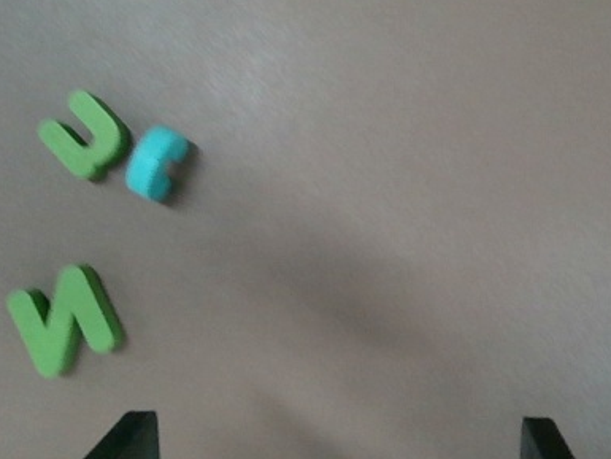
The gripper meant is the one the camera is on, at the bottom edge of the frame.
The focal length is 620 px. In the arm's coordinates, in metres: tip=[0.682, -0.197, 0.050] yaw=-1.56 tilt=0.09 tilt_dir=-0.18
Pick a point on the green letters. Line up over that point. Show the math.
Green letters: pixel (83, 134)
Where the gripper would land: (348, 389)
Offset right in the picture ≈ -0.092 m
Offset up in the picture ≈ 0.092 m
Picture right, in the arm's axes = (cos(yaw), sin(yaw)) = (cos(-1.56), sin(-1.56)) = (0.011, -1.000)
Picture up, in the arm's axes = (-sin(yaw), cos(yaw)) = (1.000, 0.011)
Move = offset right × picture right + offset up × picture up = -0.092 × (0.011, -1.000) + 0.092 × (1.000, 0.011) = (0.091, 0.093) m
Goal = tip + move = (0.682, -0.197) + (0.091, 0.093) = (0.773, -0.104) m
Length of the move = √(0.091² + 0.093²) = 0.130 m
Lined up before the move (within 0.02 m)? 0.130 ≥ 0.02, so no
